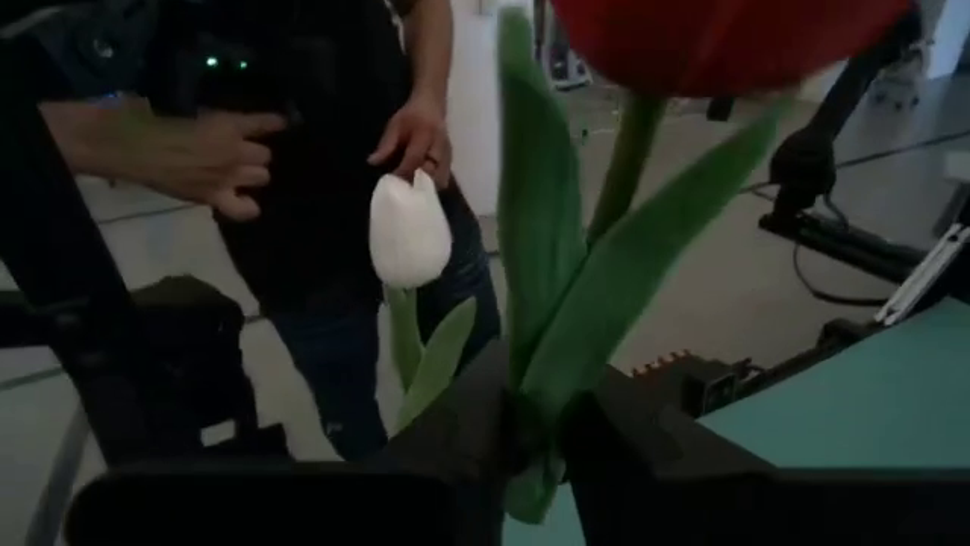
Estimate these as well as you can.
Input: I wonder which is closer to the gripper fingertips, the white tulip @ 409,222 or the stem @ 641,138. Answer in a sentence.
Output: The fingertips lie closer to one of the white tulip @ 409,222 and the stem @ 641,138: the stem.
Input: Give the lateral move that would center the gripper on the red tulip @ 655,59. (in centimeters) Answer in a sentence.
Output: The sideways correction needed to align the end effector with the red tulip @ 655,59 is 1.3 cm right.
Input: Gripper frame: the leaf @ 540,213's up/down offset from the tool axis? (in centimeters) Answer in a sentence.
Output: The tool-frame vertical offset from the gripper line to the leaf @ 540,213 comes out to 3.7 cm up.
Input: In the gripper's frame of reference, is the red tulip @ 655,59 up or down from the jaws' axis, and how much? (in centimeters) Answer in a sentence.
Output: Measured in the wrist cam image, the red tulip @ 655,59's vertical distance from the end effector's aim line is 6.0 cm up.
